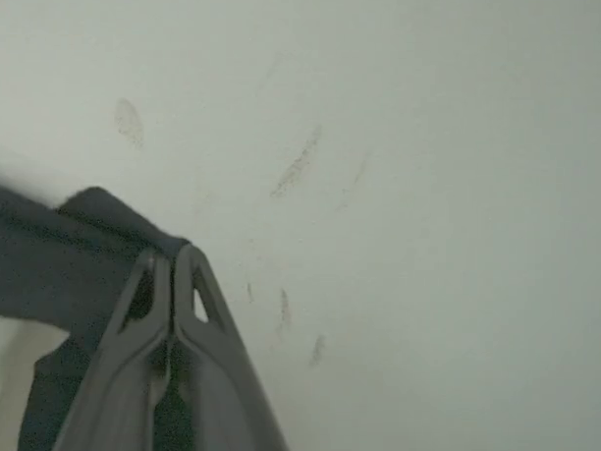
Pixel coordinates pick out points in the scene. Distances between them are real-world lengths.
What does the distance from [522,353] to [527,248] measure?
0.126 ft

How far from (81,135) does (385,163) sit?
0.357ft

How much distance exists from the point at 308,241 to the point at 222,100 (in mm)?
58

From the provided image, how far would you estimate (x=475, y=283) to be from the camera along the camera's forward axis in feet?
0.599

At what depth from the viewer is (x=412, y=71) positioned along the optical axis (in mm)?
160

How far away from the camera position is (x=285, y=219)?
0.581 feet

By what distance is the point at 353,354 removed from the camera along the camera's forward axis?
19.4cm

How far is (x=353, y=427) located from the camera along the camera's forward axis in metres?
0.205

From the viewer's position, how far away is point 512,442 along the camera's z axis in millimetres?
203

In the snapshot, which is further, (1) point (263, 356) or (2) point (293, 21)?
(1) point (263, 356)

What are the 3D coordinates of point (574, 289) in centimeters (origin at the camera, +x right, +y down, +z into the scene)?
(8.6, 2.0, 18.2)

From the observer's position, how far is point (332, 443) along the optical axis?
20.7 centimetres

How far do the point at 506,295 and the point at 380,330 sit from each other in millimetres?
42

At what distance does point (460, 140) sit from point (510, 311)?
0.203 ft

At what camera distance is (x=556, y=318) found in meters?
0.186

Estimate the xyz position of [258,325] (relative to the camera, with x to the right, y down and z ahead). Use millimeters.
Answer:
(-16, 39, 191)

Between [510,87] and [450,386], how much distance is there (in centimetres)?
10.6

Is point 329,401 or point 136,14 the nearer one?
point 136,14

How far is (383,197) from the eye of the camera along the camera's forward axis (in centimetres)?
17.4

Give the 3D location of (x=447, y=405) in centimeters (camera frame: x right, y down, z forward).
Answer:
(5.2, 6.6, 19.9)
